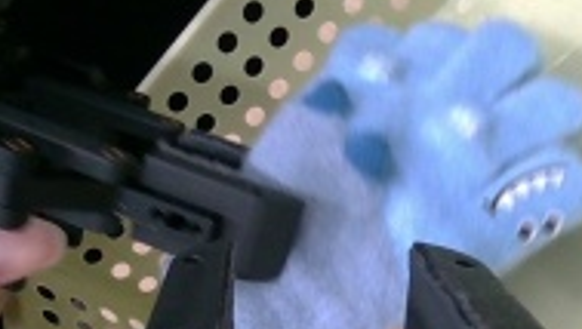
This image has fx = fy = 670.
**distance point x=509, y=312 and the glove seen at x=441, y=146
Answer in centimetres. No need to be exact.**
approximately 10 centimetres

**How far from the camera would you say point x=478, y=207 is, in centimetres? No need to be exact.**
approximately 17 centimetres

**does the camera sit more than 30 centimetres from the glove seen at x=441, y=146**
no

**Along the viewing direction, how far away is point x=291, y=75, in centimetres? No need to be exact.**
approximately 28 centimetres

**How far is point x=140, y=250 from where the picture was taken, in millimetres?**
approximately 292 millimetres

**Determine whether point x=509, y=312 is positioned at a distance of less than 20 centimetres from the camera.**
yes

